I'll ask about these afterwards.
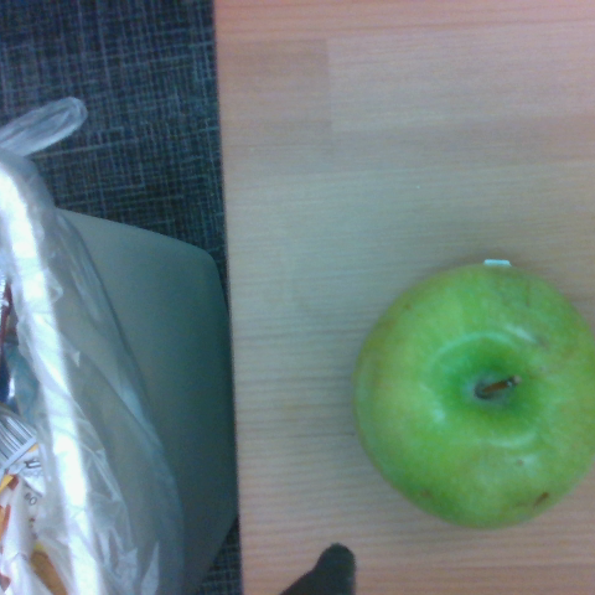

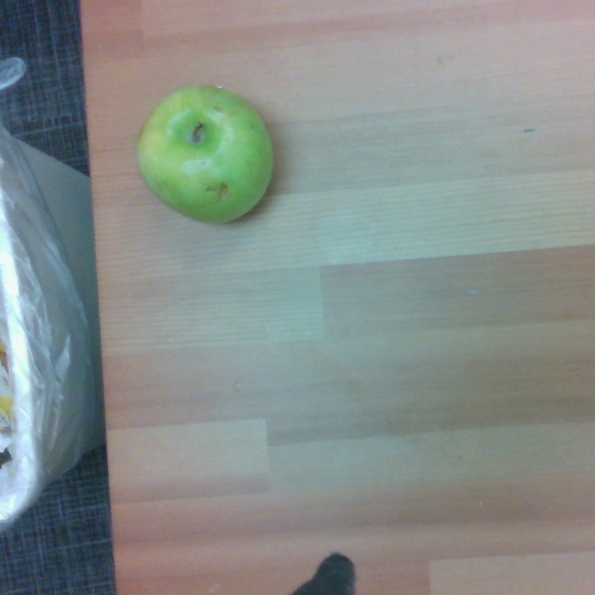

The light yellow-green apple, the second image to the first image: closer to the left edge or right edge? Right edge
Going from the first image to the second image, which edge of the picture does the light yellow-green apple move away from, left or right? Right
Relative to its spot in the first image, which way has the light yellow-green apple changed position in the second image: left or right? Left
